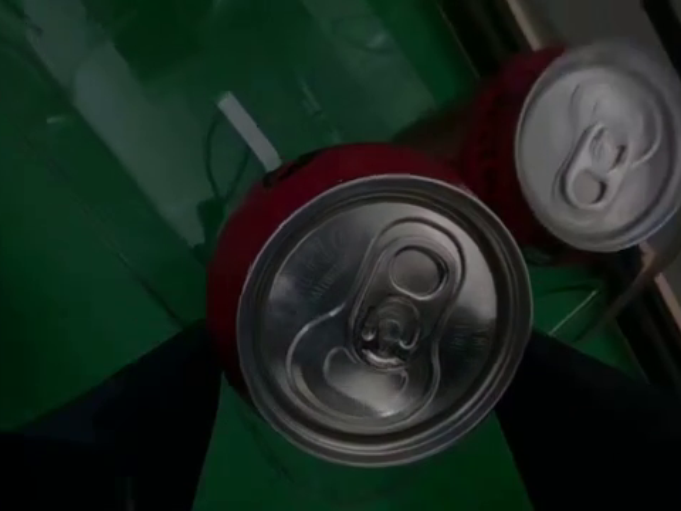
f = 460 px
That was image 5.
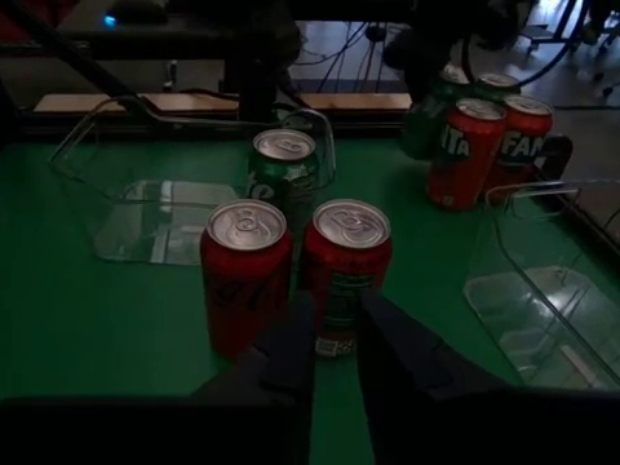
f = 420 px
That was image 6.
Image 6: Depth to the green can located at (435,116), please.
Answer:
Roughly 50.5 centimeters from the viewpoint.
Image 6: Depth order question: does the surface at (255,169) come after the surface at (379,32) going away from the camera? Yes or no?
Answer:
No
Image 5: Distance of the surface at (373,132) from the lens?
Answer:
Its depth is about 24.6 centimeters.
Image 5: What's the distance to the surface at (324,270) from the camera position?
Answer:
8.1 centimeters from the camera.
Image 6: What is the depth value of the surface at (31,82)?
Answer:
Somewhere near 253.9 centimeters.
